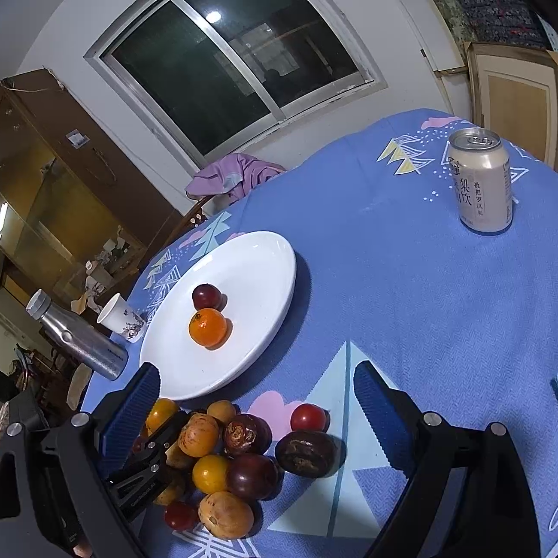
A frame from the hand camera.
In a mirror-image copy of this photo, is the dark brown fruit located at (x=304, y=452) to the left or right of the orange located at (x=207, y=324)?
left
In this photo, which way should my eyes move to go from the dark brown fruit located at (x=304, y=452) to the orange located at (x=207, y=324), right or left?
left
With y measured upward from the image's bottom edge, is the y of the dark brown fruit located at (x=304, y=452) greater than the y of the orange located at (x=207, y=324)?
no
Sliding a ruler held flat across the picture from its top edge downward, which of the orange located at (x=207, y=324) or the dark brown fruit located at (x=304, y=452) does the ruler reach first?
the orange
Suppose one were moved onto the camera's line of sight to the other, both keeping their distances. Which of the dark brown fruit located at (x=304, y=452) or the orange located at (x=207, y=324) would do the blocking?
the dark brown fruit
